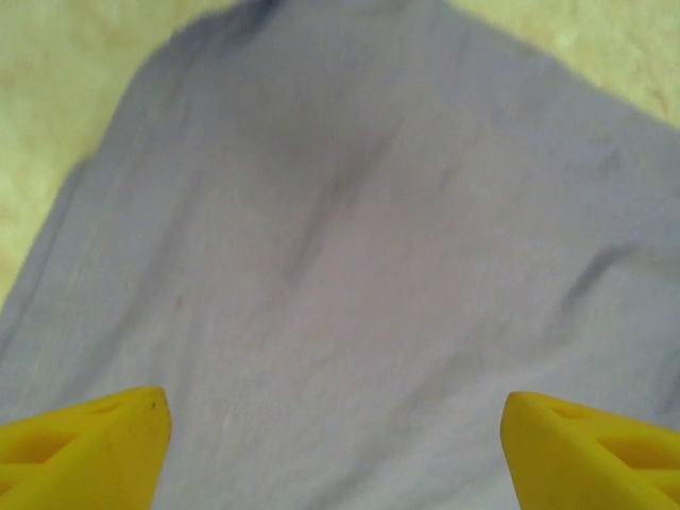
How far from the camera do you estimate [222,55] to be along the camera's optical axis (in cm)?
24.3

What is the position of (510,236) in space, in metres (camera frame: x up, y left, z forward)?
(0.015, -0.121, 0.283)

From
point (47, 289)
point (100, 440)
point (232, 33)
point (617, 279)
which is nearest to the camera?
point (100, 440)

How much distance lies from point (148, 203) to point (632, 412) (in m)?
0.35

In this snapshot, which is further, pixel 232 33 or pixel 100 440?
pixel 232 33

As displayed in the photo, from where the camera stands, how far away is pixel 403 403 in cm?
24.9

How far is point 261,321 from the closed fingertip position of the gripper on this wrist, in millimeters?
145

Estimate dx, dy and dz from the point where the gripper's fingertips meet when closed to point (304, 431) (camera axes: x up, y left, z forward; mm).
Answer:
(-62, 17, 138)

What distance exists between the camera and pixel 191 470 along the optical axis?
21.4 cm

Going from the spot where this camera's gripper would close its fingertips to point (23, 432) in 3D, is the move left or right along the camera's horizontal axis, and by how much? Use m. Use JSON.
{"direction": "left", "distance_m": 0.054}

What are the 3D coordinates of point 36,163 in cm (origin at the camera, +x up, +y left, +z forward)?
(4.9, 15.1, 21.1)

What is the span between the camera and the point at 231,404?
8.79 inches

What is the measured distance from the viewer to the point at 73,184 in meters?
0.21

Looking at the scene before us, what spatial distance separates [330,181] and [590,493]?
21.0 centimetres

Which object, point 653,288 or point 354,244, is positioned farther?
point 653,288

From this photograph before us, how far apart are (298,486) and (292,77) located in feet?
0.78

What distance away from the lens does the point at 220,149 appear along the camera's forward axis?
23.7 centimetres

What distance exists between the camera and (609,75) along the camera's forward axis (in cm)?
32.5

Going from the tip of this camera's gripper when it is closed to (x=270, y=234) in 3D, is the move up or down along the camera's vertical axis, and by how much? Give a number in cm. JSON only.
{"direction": "up", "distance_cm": 4.8}

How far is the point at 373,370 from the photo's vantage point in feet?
0.81

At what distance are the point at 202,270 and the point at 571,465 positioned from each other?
19.5cm

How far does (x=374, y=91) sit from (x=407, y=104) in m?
0.02

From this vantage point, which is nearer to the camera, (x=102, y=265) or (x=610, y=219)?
(x=102, y=265)

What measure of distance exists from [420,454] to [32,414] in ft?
0.68

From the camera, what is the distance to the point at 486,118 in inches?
11.36

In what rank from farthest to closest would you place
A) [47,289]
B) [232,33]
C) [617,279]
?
[617,279] > [232,33] > [47,289]

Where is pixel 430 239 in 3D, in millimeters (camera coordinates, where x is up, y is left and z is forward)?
(12, -62, 267)
